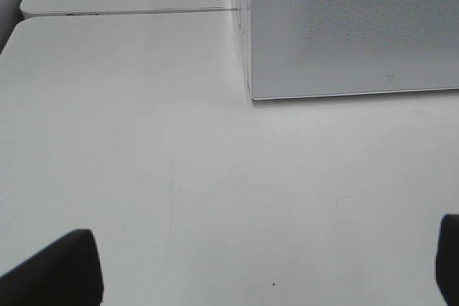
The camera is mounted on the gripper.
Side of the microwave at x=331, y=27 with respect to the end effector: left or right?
Right

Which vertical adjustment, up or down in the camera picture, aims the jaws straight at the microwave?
Up

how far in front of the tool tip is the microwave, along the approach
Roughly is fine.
15 in

